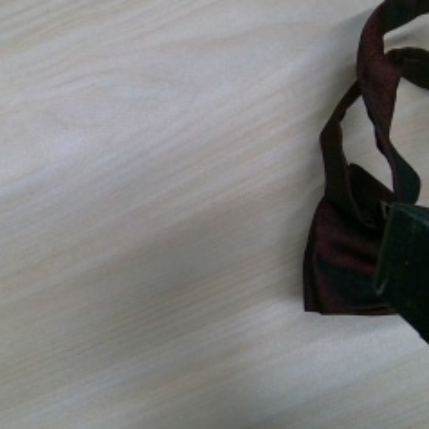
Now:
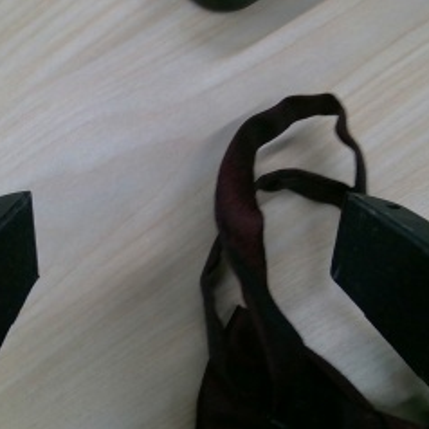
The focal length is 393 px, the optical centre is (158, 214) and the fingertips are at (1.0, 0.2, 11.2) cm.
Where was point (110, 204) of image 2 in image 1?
[243, 68]
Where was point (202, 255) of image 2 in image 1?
[321, 120]
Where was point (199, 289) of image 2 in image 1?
[314, 148]
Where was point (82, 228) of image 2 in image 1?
[214, 84]
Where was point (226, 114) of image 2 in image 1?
[355, 6]
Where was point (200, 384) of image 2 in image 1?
[311, 225]
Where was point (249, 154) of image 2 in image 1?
[378, 38]
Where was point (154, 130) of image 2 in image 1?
[289, 11]
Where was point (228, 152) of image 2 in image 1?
[362, 35]
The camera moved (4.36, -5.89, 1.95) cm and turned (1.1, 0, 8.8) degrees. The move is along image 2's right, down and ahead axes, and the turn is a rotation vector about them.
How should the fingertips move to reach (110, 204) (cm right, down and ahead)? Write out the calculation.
Same point in image 1: (243, 68)
Lens distortion: small
Corrected for the turn = (243, 68) rotated by (-1.1, 0, -8.8) degrees = (220, 65)
Parallax in y = 65 - 204 = -139 px
Pixels from centre = 65 - 214 = -149 px
Depth = (focal length × move down - pixels from centre × move ahead) / parallax = (393 × (-5.89) - (-149) × 1.95) / (-139) = (-2314.77 - (-290.55)) / (-139) = -2024.22 / (-139) = 14.6 cm
Right of the camera = (x - centre x) × depth / focal length = (110 - 158) × 14.6 / 393 = -1.8 cm
Down from the camera = (y - centre y) × depth / focal length = (204 - 214) × 14.6 / 393 = -0.4 cm
Offset = (right, down, depth) - fingertips = (-1.8, -0.4, 14.6) - (1.0, 0.2, 11.2) = (-2.8, -0.6, 3.4) cm
Between the fingers? no
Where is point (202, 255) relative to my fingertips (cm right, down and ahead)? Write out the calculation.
Same point in image 1: (321, 120)
Lens distortion: small
Corrected for the turn = (321, 120) rotated by (-1.1, 0, -8.8) degrees = (305, 104)
Parallax in y = 104 - 255 = -151 px
Pixels from centre = 104 - 214 = -110 px
Depth = (focal length × move down - pixels from centre × move ahead) / parallax = (393 × (-5.89) - (-110) × 1.95) / (-151) = (-2314.77 - (-214.5)) / (-151) = -2100.27 / (-151) = 13.9 cm
Right of the camera = (x - centre x) × depth / focal length = (202 - 158) × 13.9 / 393 = 1.6 cm
Down from the camera = (y - centre y) × depth / focal length = (255 - 214) × 13.9 / 393 = 1.5 cm
Offset = (right, down, depth) - fingertips = (1.6, 1.5, 13.9) - (1.0, 0.2, 11.2) = (0.6, 1.3, 2.7) cm
Between the fingers? no
